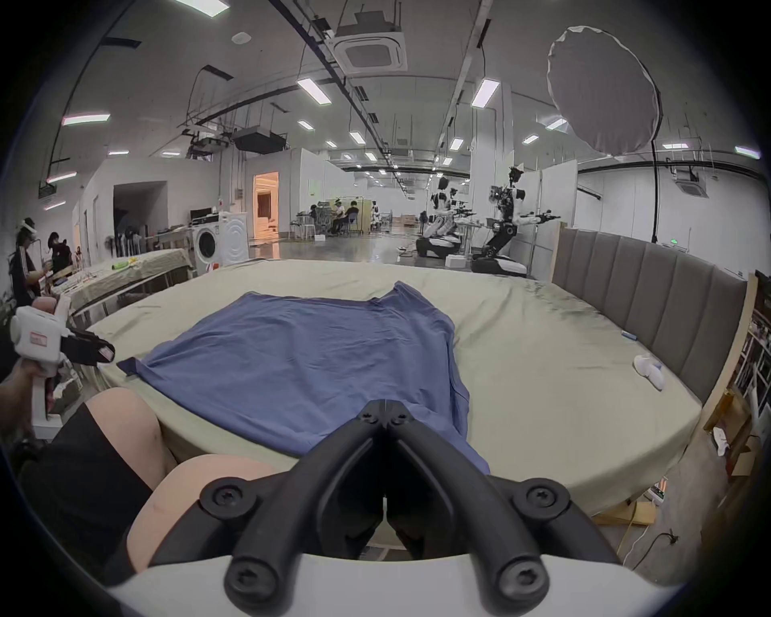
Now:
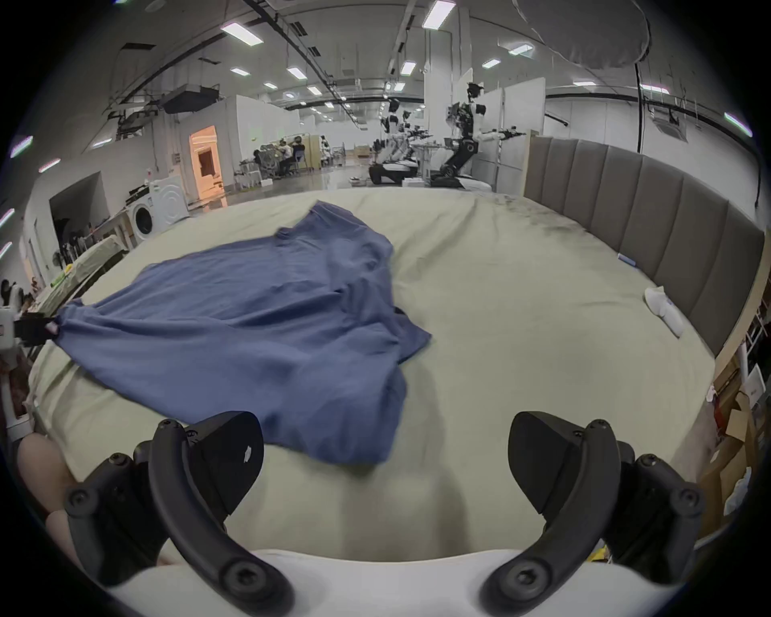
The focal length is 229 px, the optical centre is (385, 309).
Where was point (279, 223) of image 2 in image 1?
[364, 290]
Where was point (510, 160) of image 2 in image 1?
[544, 242]
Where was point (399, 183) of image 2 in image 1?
[443, 259]
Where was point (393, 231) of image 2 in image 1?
[450, 313]
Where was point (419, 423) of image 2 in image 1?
[474, 413]
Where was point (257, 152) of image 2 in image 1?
[314, 207]
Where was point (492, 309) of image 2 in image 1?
[513, 367]
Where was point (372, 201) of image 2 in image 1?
[431, 282]
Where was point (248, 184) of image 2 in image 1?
[302, 235]
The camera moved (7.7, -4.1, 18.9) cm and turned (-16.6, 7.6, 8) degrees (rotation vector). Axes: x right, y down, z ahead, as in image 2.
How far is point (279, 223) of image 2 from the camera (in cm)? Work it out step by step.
Match in image 1: (364, 290)
Lens distortion: too large to triangulate
Estimated depth ≈ 53.9 cm
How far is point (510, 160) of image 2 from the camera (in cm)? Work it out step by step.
Match in image 1: (544, 242)
Lens distortion: too large to triangulate
Estimated depth ≈ 238.8 cm
